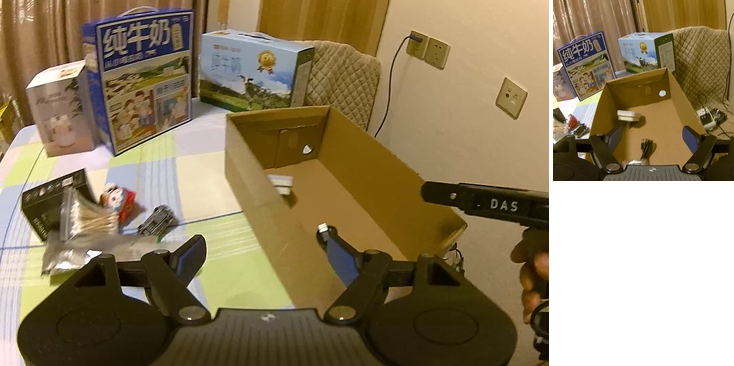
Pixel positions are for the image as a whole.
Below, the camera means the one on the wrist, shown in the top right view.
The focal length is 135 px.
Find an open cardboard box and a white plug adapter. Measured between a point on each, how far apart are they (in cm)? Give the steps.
Open cardboard box: at (674, 83), depth: about 37.8 cm
White plug adapter: at (629, 115), depth: about 39.0 cm
Offset in the image plane: about 16.0 cm
Depth offset = 39.0 - 37.8 = 1.2 cm
Distance = sqrt(offset in the image plane^2 + depth offset^2) = sqrt(16.0^2 + 1.2^2) = 16.0 cm
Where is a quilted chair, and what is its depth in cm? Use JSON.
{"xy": [702, 56], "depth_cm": 73.2}
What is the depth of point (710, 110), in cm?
81.6
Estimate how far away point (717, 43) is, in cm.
69.6
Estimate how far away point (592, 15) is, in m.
1.255
